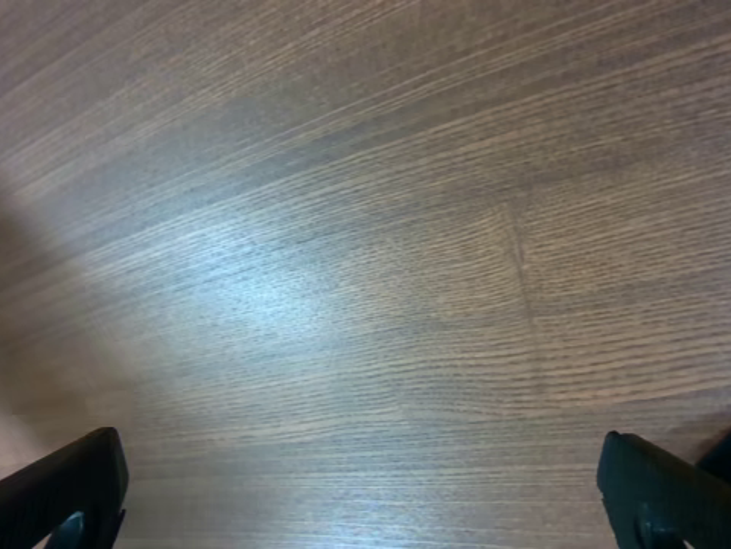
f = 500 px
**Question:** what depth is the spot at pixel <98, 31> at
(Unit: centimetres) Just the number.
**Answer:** 32.7

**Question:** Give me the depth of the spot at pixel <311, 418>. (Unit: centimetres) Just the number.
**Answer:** 29.2

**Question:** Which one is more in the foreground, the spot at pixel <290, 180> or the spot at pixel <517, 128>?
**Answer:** spot at pixel <517, 128>

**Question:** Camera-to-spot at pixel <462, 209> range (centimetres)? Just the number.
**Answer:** 24.2

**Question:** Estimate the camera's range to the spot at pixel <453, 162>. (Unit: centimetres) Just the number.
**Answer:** 24.1

